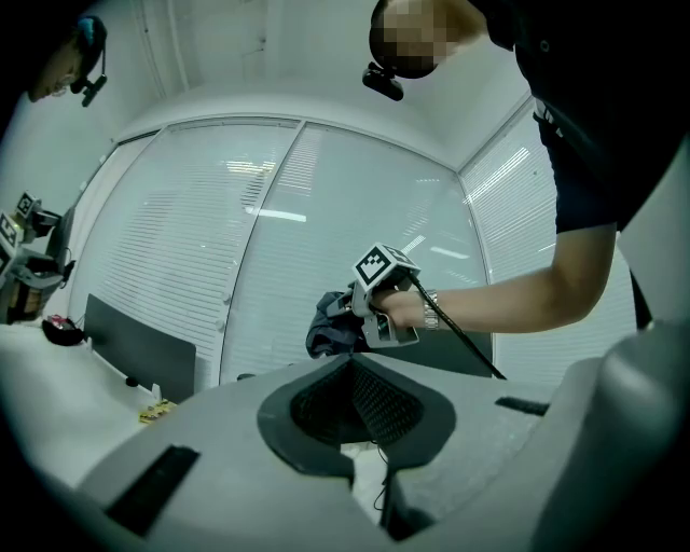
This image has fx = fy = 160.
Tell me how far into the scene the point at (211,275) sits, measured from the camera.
Roughly 50.1 centimeters.
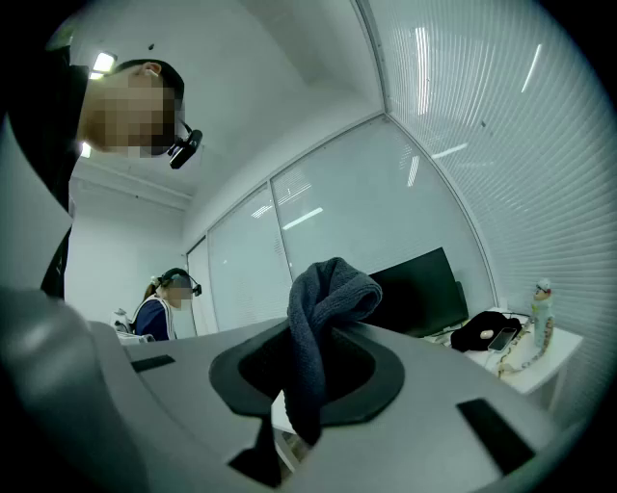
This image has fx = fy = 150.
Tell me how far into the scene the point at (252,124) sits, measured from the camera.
Roughly 179.6 centimeters.
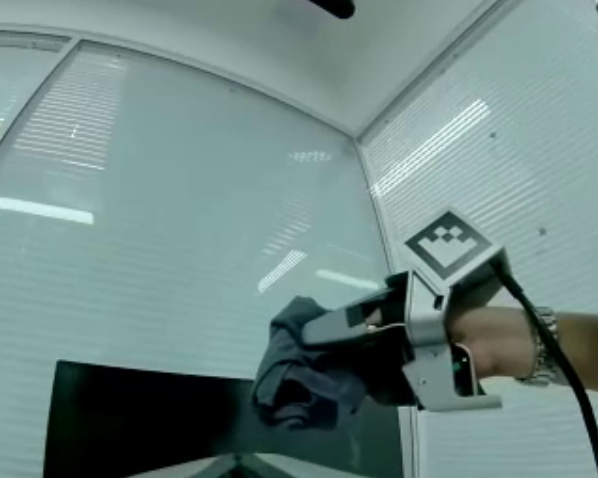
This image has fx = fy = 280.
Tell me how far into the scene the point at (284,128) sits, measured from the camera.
Roughly 119.1 centimeters.
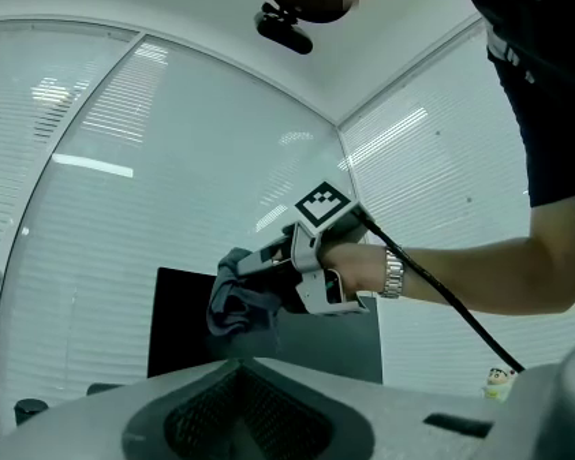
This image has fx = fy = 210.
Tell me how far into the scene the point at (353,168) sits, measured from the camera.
Roughly 129.8 centimeters.
